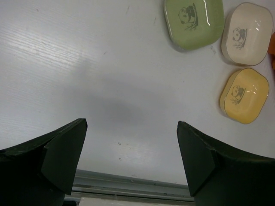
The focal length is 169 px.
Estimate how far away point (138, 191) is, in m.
0.459
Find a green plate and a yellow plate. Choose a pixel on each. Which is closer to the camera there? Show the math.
Green plate: at (194, 19), depth ≈ 40.0 cm
Yellow plate: at (245, 95), depth ≈ 50.0 cm
Compare the depths: 40.0 < 50.0
Closer to the camera: green plate
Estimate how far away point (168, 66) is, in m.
0.406
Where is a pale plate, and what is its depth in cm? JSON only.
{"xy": [247, 28], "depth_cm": 45.2}
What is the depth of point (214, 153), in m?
0.077
